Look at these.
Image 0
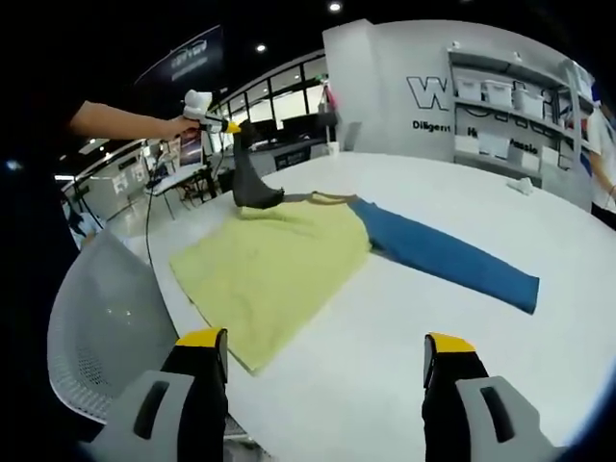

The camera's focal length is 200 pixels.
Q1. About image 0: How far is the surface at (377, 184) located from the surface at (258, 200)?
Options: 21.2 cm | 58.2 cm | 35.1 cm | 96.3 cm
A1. 35.1 cm

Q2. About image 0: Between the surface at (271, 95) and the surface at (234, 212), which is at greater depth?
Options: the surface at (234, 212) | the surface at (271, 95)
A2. the surface at (271, 95)

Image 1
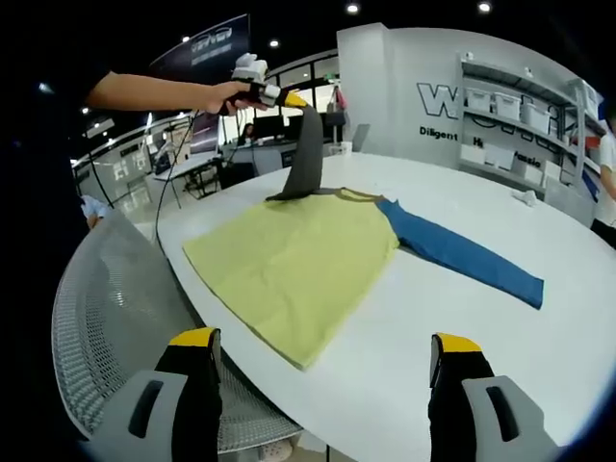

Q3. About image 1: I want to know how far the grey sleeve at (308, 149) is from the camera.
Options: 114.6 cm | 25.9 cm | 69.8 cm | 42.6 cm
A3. 42.6 cm

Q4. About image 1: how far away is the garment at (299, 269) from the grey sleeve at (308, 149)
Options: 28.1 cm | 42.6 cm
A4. 28.1 cm

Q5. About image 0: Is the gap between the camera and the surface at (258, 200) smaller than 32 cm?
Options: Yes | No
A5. No

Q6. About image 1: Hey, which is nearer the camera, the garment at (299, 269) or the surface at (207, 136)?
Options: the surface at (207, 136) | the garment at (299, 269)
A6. the garment at (299, 269)

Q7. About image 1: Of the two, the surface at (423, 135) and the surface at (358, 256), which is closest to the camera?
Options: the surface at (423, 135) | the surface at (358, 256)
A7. the surface at (358, 256)

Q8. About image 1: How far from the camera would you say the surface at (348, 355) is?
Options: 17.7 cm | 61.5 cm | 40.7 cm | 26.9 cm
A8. 17.7 cm

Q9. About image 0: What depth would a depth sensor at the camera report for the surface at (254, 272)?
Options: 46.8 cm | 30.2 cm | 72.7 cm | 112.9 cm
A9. 30.2 cm

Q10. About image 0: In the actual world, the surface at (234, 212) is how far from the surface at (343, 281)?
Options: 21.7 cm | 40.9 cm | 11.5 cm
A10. 40.9 cm

